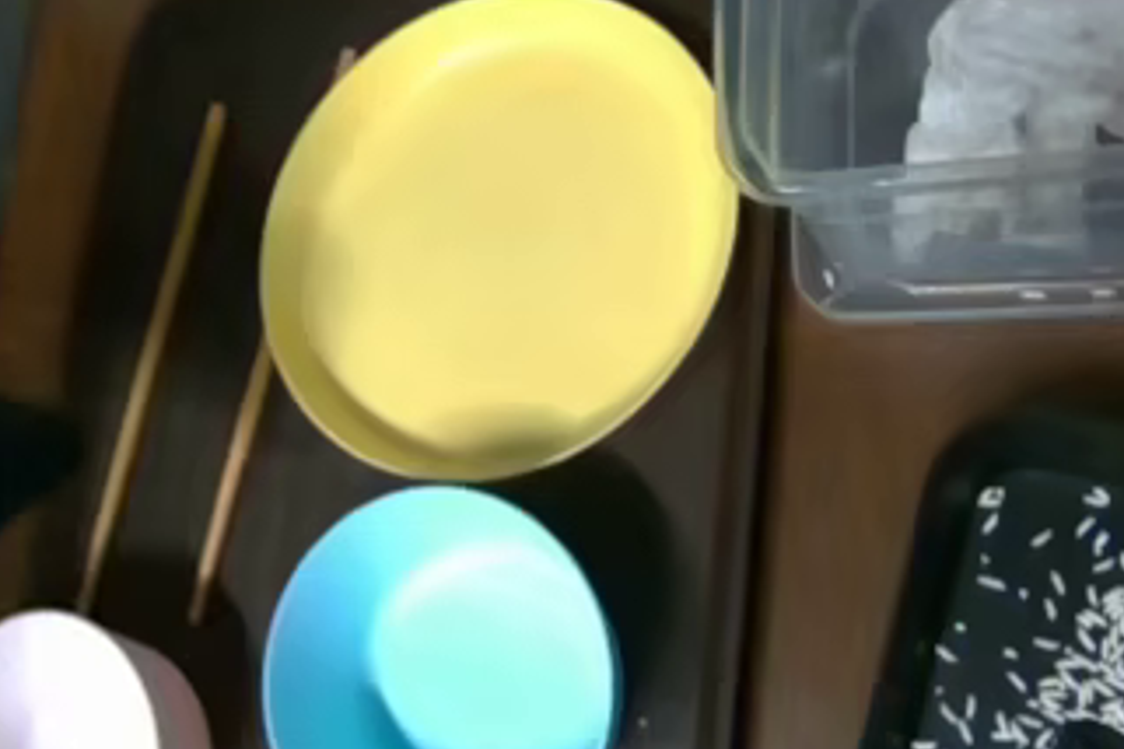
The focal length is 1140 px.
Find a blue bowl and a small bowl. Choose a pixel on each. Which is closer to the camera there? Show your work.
Blue bowl: pixel (439, 656), depth ~ 39.2 cm
Small bowl: pixel (64, 736), depth ~ 45.8 cm
Comparison: 39.2 < 45.8
Answer: blue bowl
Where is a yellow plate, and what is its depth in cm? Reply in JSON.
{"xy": [502, 229], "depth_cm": 41.6}
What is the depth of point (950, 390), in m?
0.339
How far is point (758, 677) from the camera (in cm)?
34.7
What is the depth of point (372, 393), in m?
0.427
